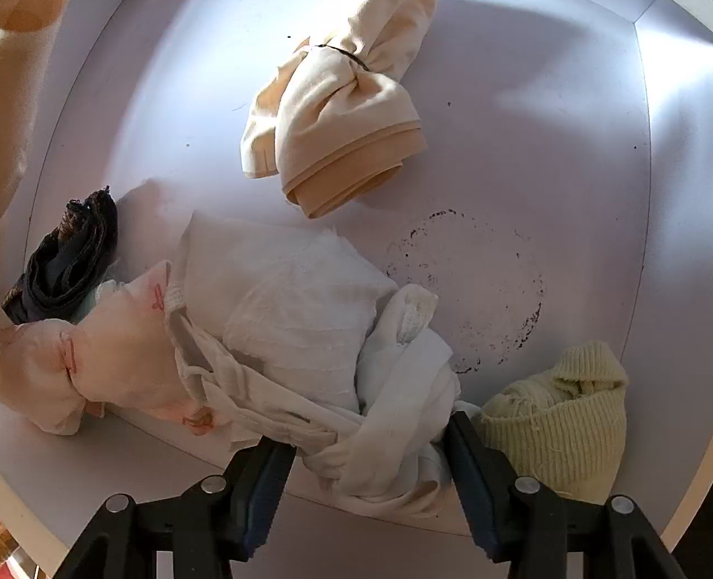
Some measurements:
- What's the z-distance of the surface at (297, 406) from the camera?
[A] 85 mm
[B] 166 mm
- A
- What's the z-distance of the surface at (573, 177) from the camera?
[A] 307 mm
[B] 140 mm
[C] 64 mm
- B
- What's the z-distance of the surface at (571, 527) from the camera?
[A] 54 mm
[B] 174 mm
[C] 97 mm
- A
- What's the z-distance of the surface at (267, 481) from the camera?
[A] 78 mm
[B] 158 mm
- A
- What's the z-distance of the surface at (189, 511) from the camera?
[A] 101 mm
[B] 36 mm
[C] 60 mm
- C
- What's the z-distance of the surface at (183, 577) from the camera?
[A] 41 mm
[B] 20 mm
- A
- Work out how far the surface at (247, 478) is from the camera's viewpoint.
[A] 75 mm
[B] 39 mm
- A
